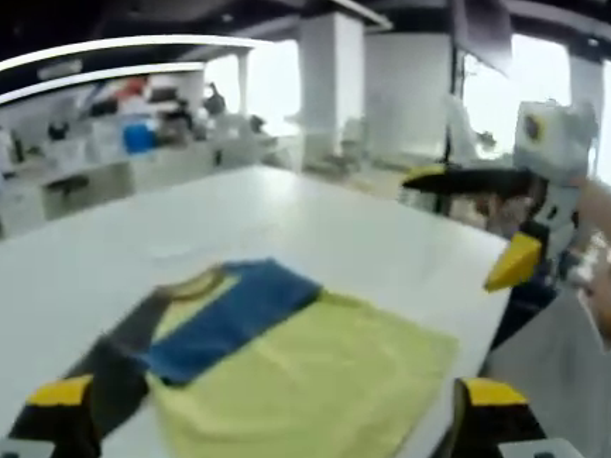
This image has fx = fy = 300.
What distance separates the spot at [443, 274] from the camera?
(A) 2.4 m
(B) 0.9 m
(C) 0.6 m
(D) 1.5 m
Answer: (C) 0.6 m
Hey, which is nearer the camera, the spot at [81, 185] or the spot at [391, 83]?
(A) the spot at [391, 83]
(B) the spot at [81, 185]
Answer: (B) the spot at [81, 185]
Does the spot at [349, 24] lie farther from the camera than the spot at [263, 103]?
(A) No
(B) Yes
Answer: (A) No
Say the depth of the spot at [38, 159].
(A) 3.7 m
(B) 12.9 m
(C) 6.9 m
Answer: (A) 3.7 m
